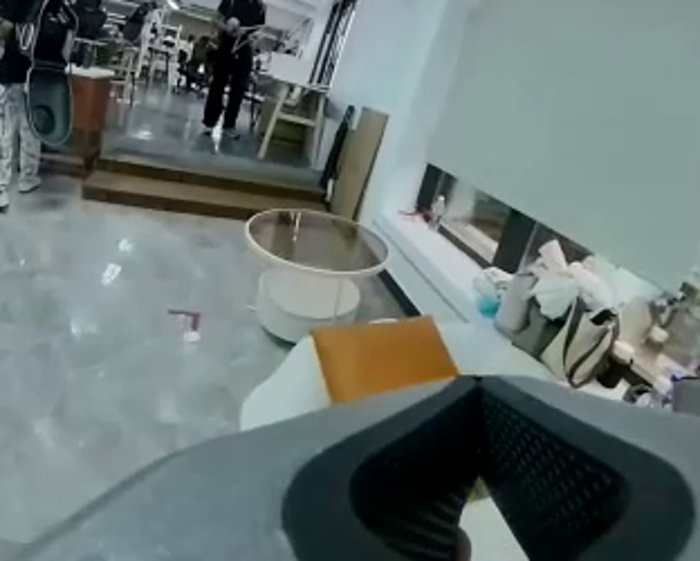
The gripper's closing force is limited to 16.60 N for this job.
Prompt: Which is closer: the spot at column 384, row 355, pixel column 378, row 180?
Response: spot at column 384, row 355

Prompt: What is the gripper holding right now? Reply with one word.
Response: Nothing

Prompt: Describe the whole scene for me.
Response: A gripper is in the foreground of a bright room with a shiny grey floor, facing a low table and something covered in white and orange. On the right, a ledge under a pale blind is cluttered with bags and other items. In the background, a step leads up to an area with furniture and people standing about.

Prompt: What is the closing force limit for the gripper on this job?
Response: The closing force limit is 16.60 N.

Prompt: The seat at column 279, row 409 or pixel column 555, row 70, which one's closer?
Response: seat at column 279, row 409

Prompt: distance camera pixel column 268, row 351
In metres, please. No need to be exact. Digits only.
Response: 1.5

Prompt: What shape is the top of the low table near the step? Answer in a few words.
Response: Round, like a disc

